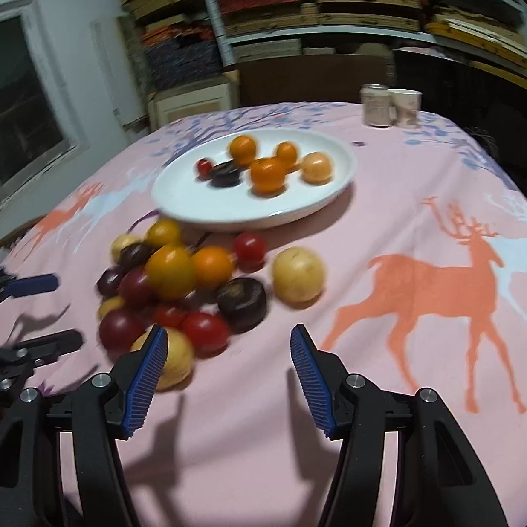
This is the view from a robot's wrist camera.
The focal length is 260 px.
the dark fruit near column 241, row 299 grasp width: 3 centimetres
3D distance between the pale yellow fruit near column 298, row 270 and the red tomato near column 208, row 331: 7 centimetres
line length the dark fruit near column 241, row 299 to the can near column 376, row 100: 50 centimetres
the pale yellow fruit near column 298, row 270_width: 4 centimetres
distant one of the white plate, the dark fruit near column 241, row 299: the white plate
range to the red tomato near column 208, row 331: 17 centimetres
